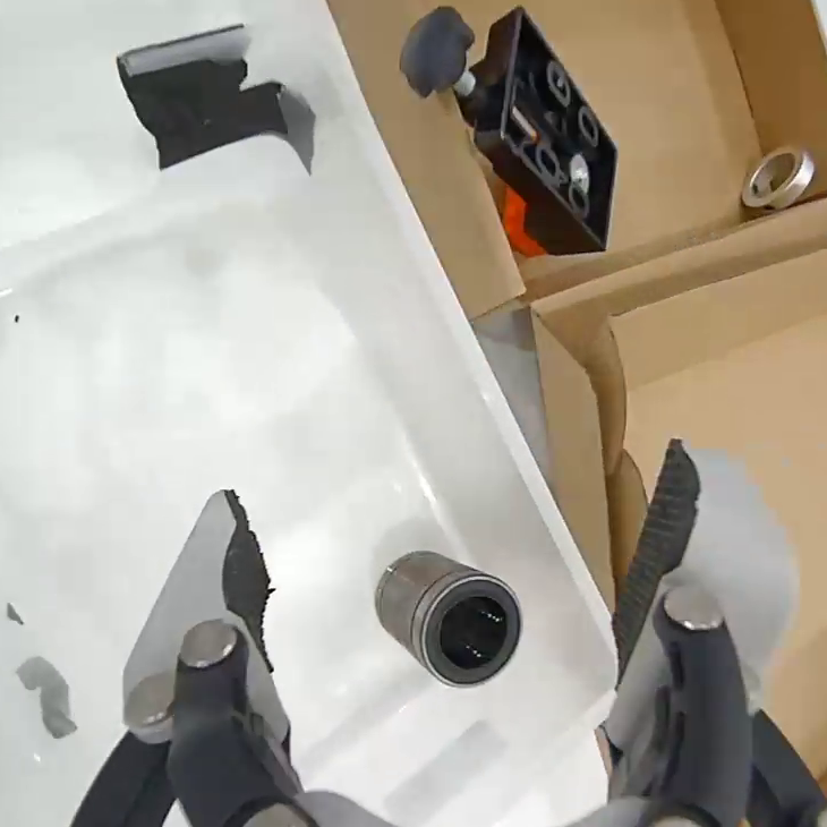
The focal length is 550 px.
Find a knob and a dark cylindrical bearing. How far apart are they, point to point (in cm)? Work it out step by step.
Knob: at (544, 147), depth ≈ 25.1 cm
Dark cylindrical bearing: at (448, 616), depth ≈ 24.0 cm
Difference in the image plane ≈ 22.0 cm
Depth difference = 25.1 - 24.0 = 1.1 cm
Total distance = √(difference in the image plane² + depth difference²) = √(22.0² + 1.1²) = 22.0 cm
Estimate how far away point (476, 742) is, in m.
0.28
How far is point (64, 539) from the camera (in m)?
0.23
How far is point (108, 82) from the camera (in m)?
0.23
